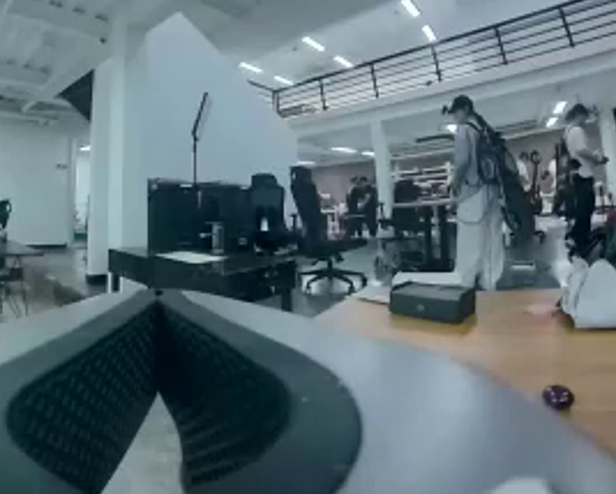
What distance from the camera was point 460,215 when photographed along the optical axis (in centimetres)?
293.1

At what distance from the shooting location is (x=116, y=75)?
2167mm

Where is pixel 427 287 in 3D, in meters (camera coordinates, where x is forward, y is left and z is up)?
(1.281, -0.401, -0.143)

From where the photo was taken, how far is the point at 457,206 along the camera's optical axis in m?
2.933

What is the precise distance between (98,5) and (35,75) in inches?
70.64

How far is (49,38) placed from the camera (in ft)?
7.475

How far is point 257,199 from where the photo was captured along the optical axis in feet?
12.877

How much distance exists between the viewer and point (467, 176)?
2835 mm

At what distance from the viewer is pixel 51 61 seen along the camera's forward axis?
2774 millimetres

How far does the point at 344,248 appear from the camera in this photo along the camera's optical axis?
3358 mm

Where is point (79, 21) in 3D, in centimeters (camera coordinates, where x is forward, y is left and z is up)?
(202.6, 182.8, 183.7)

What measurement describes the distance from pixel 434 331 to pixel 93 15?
3204 millimetres

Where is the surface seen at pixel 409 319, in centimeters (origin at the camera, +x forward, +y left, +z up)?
(118.4, -31.3, -22.7)

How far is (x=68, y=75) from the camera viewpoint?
110.08 inches
